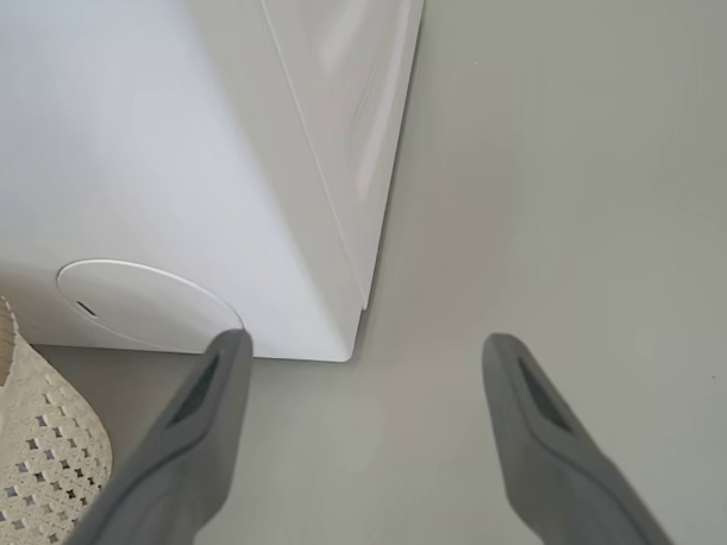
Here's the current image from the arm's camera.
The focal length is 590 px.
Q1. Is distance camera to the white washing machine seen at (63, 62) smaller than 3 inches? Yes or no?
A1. no

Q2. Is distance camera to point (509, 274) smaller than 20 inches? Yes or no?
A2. yes

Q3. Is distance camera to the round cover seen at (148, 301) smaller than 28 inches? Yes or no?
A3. yes

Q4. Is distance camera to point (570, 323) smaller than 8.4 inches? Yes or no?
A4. no

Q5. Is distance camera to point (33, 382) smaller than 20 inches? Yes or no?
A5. yes

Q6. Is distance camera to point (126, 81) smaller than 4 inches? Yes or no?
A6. no

